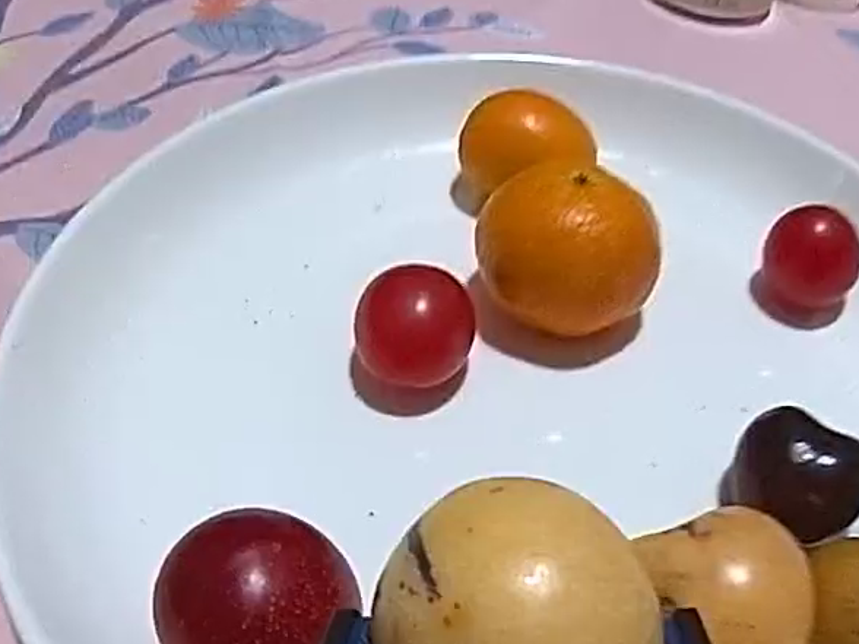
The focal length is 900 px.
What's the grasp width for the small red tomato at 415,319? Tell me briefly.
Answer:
Probably around 2.9 centimeters.
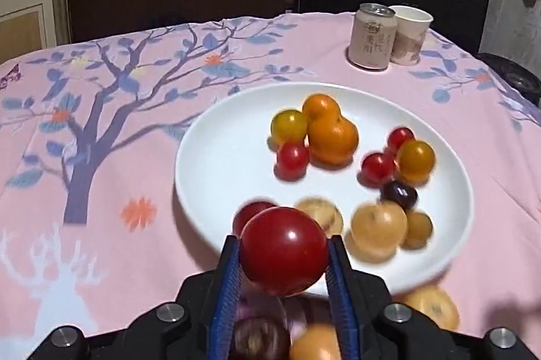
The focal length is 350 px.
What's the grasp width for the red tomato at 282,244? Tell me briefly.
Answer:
Probably around 2.8 centimeters.
